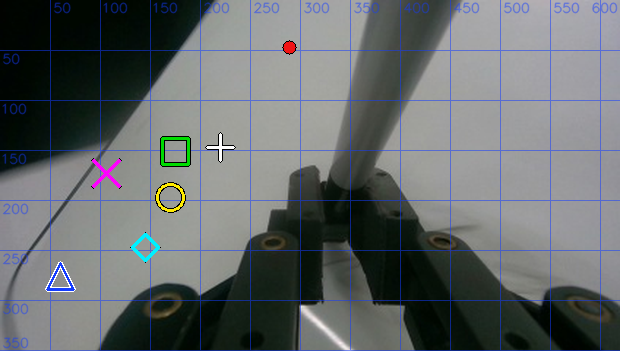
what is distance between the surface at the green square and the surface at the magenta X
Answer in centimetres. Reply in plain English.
roughly 5.5cm
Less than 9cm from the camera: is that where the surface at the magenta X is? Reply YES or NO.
NO.
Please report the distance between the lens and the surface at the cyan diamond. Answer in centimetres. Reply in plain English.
16.7cm from the camera.
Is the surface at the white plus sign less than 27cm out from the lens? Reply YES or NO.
YES.
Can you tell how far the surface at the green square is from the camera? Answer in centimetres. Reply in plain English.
Estimated at 18.6cm.
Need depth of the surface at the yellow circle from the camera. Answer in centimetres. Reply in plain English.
Close to 17.5cm.
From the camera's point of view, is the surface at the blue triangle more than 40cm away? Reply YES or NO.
NO.
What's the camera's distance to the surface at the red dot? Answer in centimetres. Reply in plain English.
Close to 19.1cm.
